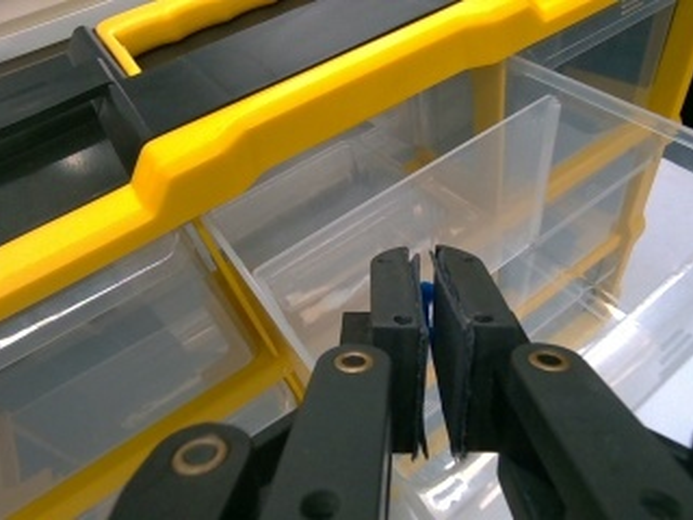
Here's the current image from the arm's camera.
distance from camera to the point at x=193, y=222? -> 13 cm
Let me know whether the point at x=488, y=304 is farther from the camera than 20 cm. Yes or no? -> no
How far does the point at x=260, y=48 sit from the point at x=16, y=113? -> 8 cm
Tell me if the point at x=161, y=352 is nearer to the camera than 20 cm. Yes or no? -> yes
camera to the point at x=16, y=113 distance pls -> 16 cm
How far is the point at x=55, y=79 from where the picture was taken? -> 17 cm
